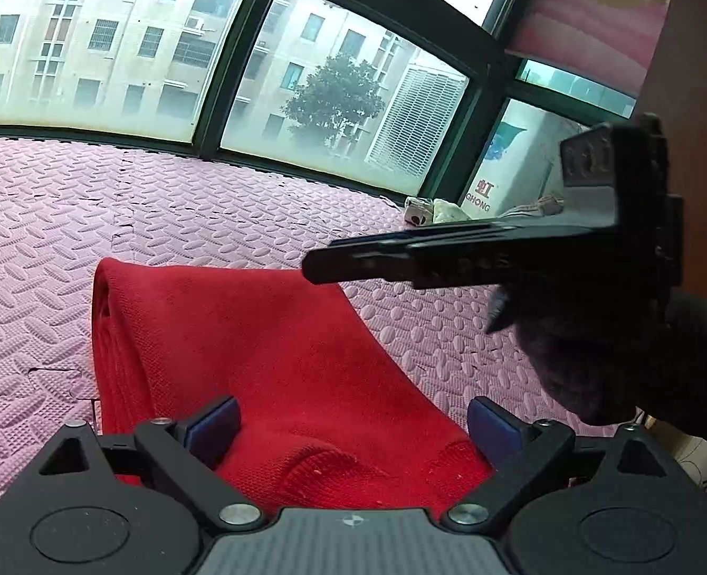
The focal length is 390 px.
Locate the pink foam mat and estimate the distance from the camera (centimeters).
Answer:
(36, 252), 25.5 centimeters

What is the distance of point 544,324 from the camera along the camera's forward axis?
0.19 meters

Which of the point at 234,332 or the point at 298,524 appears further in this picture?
the point at 234,332

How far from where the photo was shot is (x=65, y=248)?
27.7 centimetres

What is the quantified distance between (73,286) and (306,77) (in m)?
0.68

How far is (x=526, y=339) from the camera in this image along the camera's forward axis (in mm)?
204

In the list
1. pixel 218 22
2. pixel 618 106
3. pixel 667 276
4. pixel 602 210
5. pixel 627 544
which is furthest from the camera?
pixel 618 106

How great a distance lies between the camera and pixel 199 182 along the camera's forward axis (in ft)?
1.82

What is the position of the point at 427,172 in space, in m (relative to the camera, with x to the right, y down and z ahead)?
(0.205, -0.319, 1.047)

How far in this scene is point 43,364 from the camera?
172mm

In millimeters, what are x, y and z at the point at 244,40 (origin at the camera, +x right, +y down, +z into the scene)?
(-205, -468, 614)

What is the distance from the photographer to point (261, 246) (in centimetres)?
43.1

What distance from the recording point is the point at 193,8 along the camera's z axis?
55.5cm

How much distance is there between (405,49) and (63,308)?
882 millimetres

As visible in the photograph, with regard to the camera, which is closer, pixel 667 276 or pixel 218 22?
pixel 667 276

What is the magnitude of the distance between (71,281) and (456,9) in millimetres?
933

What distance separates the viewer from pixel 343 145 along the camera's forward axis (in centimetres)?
88.6

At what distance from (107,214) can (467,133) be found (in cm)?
89.4

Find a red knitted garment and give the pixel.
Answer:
[258, 358]
